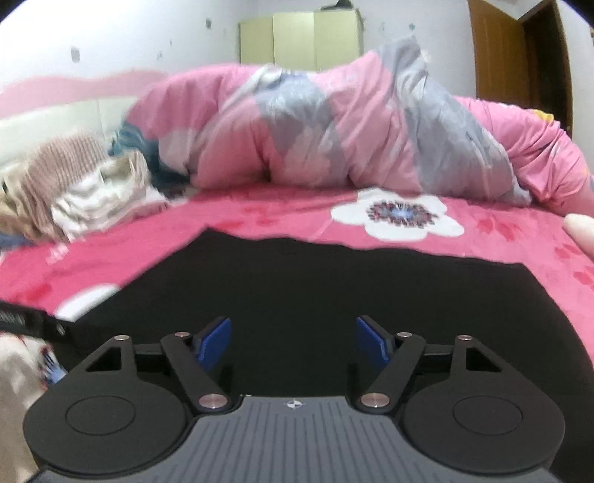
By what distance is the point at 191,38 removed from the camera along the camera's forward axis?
139.9 centimetres

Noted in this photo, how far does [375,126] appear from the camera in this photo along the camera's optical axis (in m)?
0.51

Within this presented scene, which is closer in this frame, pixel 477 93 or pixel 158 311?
pixel 158 311

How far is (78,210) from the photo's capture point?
1.330 ft

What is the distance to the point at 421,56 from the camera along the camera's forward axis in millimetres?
522

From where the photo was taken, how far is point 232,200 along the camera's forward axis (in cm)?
57.4

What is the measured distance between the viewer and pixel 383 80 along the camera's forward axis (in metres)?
0.51

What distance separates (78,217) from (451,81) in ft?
8.93

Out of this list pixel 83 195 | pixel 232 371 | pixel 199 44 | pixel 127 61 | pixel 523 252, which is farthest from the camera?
pixel 199 44

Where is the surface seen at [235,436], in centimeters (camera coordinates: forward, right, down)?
(4.6, -1.2, 3.6)

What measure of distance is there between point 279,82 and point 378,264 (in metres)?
0.47

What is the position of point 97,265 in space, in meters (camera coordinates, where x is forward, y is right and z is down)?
(0.317, -0.274, 0.014)

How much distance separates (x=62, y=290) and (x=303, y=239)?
0.33m

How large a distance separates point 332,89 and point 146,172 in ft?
1.42

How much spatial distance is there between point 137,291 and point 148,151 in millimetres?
457

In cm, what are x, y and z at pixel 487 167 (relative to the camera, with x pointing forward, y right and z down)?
(47.0, 41.4, -18.9)

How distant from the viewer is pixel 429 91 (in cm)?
51.3

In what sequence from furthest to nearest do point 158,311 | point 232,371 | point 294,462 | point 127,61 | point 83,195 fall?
1. point 127,61
2. point 83,195
3. point 158,311
4. point 232,371
5. point 294,462

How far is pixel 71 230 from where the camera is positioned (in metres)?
0.40

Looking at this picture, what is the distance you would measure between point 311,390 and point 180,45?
6.695ft

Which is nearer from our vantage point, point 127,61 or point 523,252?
point 523,252

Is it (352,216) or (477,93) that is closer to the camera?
(352,216)

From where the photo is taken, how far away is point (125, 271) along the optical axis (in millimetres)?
306
